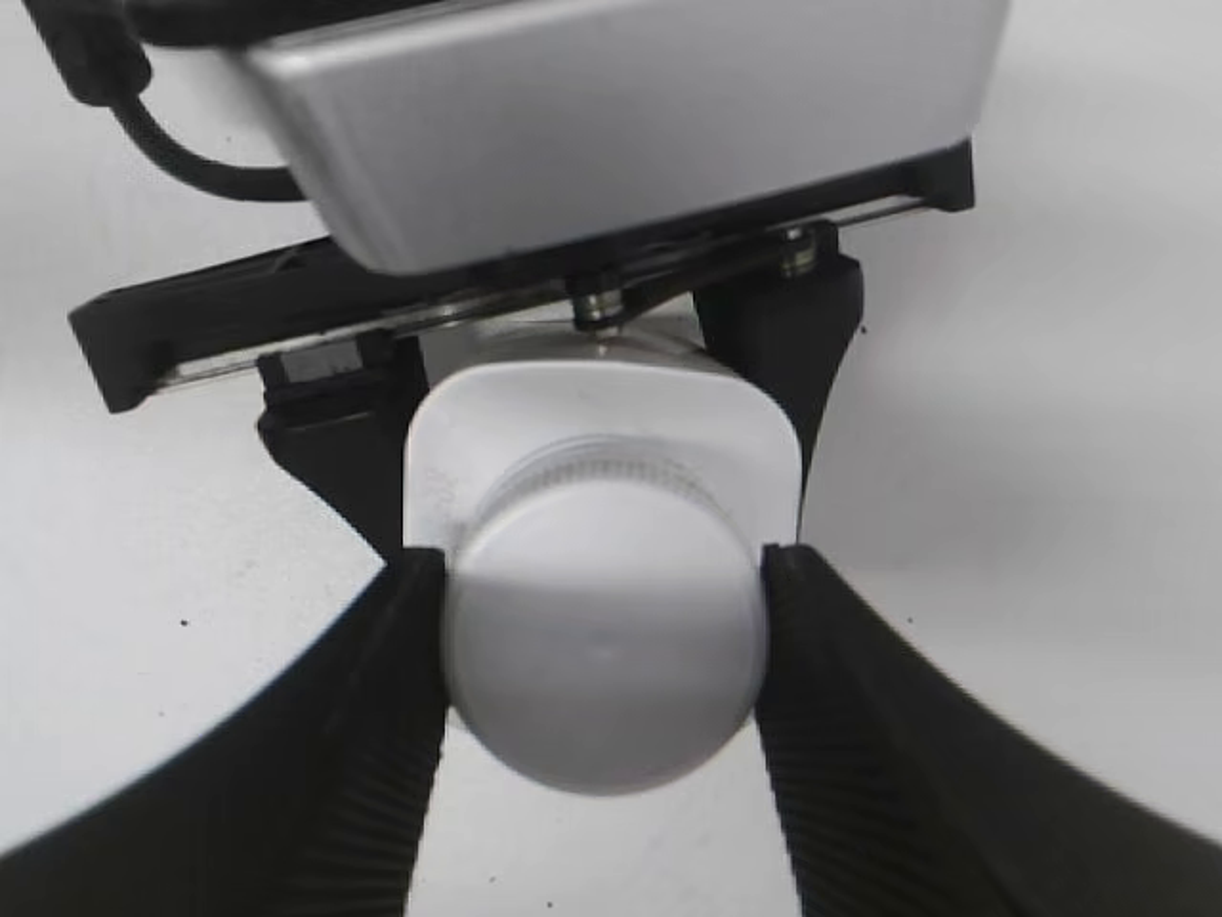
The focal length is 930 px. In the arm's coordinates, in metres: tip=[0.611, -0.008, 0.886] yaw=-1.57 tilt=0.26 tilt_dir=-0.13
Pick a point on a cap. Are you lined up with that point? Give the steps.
Cap: at (600, 648)
Where the gripper would land: (606, 619)
Offset right in the image: about -0.002 m
Offset up in the image: about 0.003 m
Image right, in the arm's axes = (cos(yaw), sin(yaw)) = (cos(-1.57), sin(-1.57)) = (0.001, -1.000)
Image up, in the arm's axes = (-sin(yaw), cos(yaw)) = (1.000, 0.001)
Move = offset right * image right + offset up * image up = -0.002 * (0.001, -1.000) + 0.003 * (1.000, 0.001) = (0.003, 0.002) m
Target = tip + move = (0.611, -0.008) + (0.003, 0.002) = (0.614, -0.006) m
Length of the move = sqrt(0.003^2 + 0.002^2) = 0.004 m
Lined up (within 0.02 m)? 0.004 < 0.02, so yes
